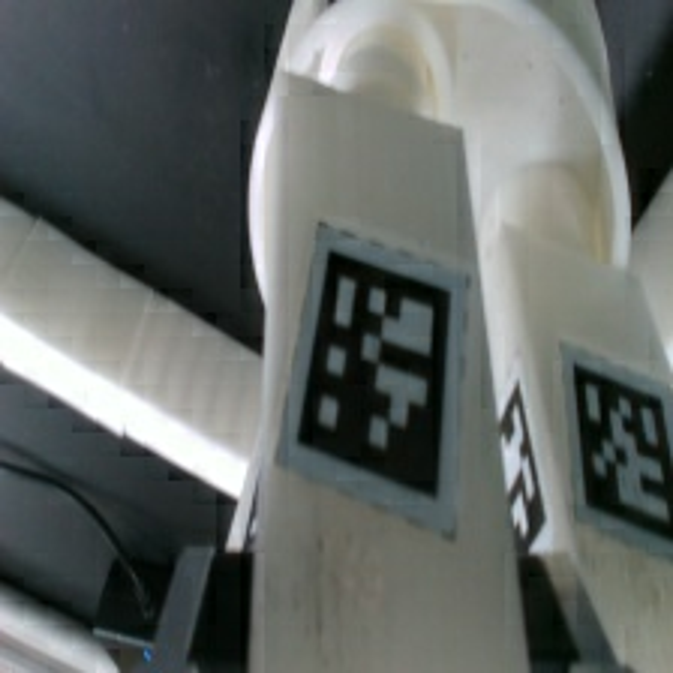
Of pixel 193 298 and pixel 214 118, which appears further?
pixel 193 298

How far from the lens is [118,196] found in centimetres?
18.8

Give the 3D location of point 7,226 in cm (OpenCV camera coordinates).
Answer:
(-13.7, -2.4, 19.5)

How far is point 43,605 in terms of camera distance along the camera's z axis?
16.59 inches

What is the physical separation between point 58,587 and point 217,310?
0.29 m

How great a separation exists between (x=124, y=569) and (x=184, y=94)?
245mm

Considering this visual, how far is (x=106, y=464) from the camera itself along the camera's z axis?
0.941 ft

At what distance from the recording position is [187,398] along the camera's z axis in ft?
0.64

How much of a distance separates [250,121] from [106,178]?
65 millimetres

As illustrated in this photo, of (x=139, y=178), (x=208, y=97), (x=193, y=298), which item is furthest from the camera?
(x=193, y=298)

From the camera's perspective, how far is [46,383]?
19.4 centimetres

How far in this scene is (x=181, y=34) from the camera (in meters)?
0.15

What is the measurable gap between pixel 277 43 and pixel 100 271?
105mm

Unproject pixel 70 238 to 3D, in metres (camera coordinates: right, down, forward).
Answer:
(-0.115, -0.022, 0.203)

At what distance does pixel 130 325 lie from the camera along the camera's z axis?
198 mm

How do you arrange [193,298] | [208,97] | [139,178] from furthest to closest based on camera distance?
1. [193,298]
2. [139,178]
3. [208,97]

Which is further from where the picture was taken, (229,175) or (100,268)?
(100,268)

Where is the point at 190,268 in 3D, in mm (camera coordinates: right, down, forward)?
(-63, -15, 198)

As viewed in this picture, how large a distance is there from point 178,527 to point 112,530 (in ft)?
0.19

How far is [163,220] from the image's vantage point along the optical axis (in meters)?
0.19

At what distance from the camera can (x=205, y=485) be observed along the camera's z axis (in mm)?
276

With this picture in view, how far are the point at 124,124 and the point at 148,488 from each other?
0.513 ft
